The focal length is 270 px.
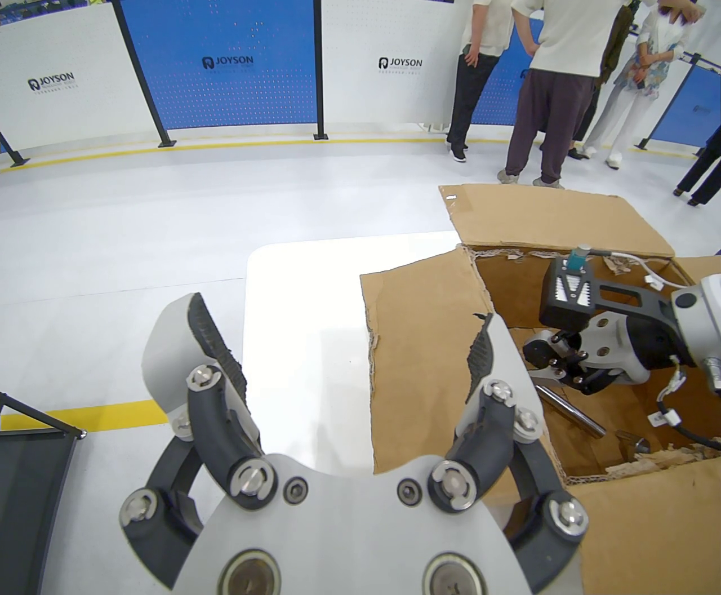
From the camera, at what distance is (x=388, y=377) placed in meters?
0.234

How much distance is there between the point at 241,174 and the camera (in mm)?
2128

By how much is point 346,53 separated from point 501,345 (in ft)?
10.064

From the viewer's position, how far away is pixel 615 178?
2582 millimetres

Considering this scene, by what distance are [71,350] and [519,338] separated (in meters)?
1.637

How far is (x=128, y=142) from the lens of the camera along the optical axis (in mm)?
2399

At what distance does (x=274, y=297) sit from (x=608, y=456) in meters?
0.504

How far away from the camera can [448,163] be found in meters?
2.469

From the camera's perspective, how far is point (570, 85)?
57.99 inches

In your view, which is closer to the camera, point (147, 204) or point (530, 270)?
point (530, 270)

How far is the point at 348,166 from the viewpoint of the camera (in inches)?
90.71

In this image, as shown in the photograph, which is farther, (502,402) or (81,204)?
(81,204)

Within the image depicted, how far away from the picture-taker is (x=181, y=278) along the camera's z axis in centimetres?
139.3

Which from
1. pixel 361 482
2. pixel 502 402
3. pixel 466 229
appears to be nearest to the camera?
pixel 361 482

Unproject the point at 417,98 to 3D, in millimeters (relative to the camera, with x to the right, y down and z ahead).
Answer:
(677, -2035, 2614)

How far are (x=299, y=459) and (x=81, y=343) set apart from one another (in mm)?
1400

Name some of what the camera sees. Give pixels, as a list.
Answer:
- white cable (621, 254)

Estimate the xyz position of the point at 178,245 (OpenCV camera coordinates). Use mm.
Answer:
(-1008, -332, 1559)
